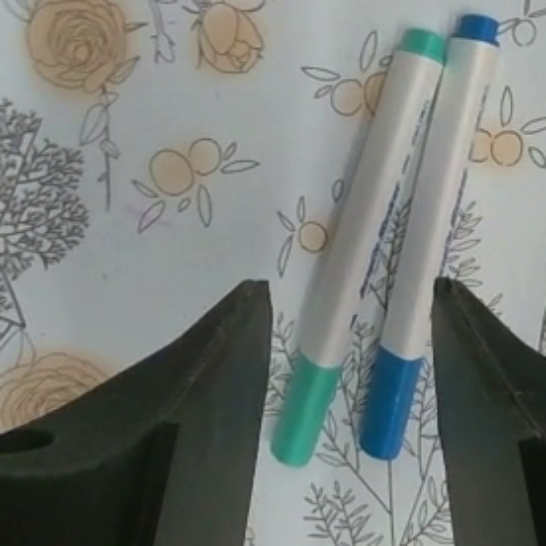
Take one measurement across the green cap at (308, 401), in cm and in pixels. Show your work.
Actual size ≈ 2.9 cm
Opposite edges: (289, 463), (319, 367)
Size in the image = sqrt((319 - 289)^2 + (463 - 367)^2) = 101 px
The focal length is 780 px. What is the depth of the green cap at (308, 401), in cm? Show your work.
Depth = focal length * actual size / size in the image = 780 * 2.9 / 101 = 22.4 cm
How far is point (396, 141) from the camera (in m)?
0.205
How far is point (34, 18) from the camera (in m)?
0.203
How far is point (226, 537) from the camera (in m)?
0.102
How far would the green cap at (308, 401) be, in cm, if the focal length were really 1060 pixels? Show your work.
Depth = focal length * actual size / size in the image = 1060 * 2.9 / 101 = 30.4 cm
